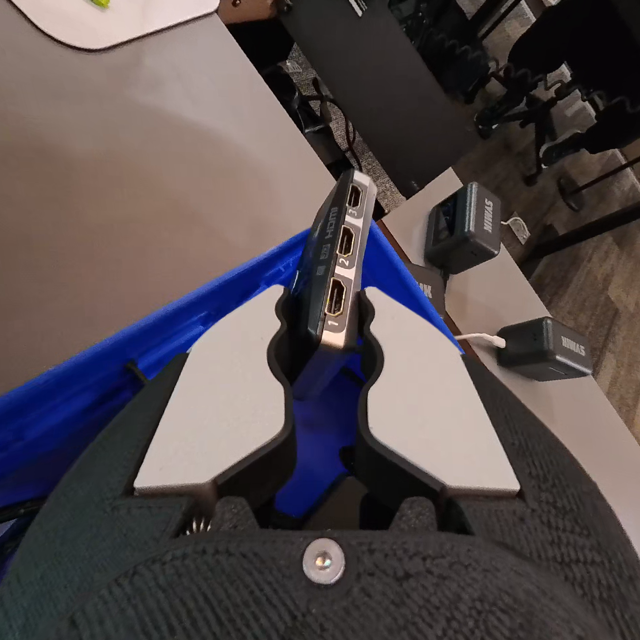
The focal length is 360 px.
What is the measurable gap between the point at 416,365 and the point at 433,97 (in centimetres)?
37.5

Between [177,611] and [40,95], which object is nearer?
[177,611]

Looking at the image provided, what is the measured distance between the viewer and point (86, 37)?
25.7 centimetres

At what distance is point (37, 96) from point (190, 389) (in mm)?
270

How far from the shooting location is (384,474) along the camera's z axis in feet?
0.235

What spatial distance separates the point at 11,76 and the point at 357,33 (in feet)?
1.011

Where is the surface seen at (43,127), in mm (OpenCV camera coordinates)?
(-178, -125, 233)

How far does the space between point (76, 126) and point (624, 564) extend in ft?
1.075

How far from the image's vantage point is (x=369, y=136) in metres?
0.400

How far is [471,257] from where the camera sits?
346mm

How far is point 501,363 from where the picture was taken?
38.2 centimetres

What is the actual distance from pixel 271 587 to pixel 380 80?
0.443m

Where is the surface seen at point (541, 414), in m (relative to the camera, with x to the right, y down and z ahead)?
(0.252, 0.106, 0.399)

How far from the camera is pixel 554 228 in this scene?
6.497 feet

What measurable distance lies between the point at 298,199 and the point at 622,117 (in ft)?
6.279

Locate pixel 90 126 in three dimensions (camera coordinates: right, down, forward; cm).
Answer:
(-15.6, -13.3, 24.7)

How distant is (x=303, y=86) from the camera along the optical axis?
46.4 centimetres

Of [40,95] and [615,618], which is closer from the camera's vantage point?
[615,618]

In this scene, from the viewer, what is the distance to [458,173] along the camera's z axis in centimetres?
169.7

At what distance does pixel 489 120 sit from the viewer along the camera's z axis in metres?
1.823
